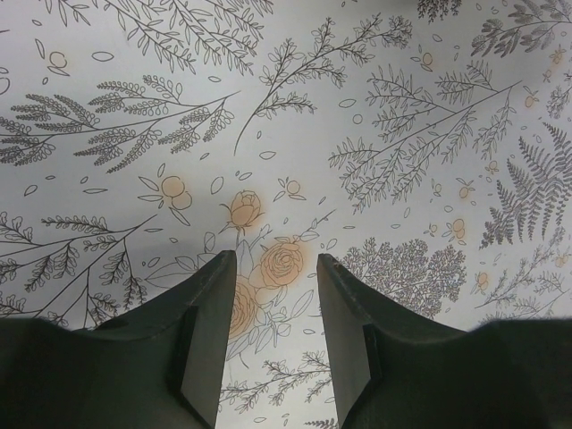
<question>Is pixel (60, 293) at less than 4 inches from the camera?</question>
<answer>no</answer>
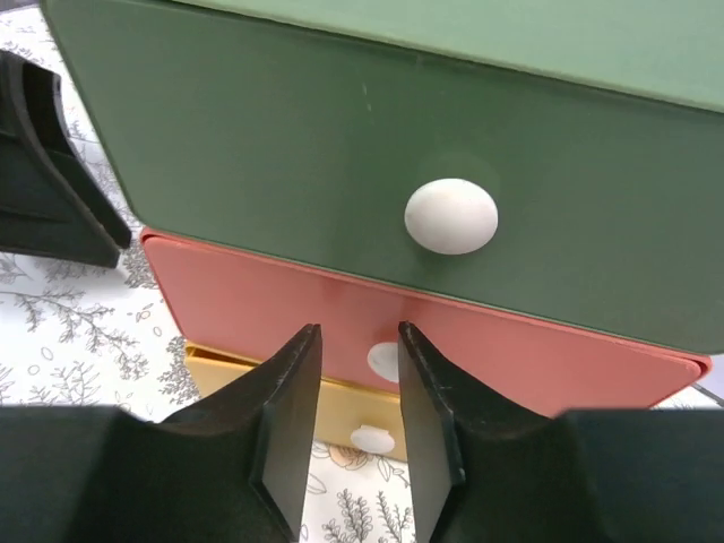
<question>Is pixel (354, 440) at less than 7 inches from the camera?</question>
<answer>no</answer>
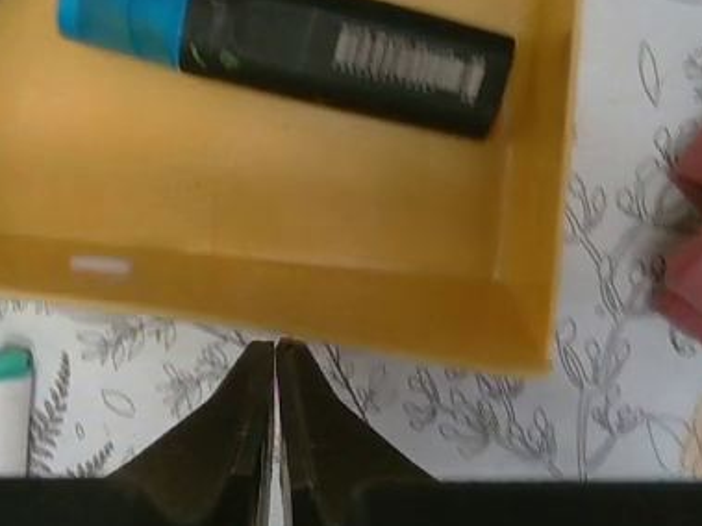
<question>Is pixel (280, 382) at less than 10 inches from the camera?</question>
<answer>yes</answer>
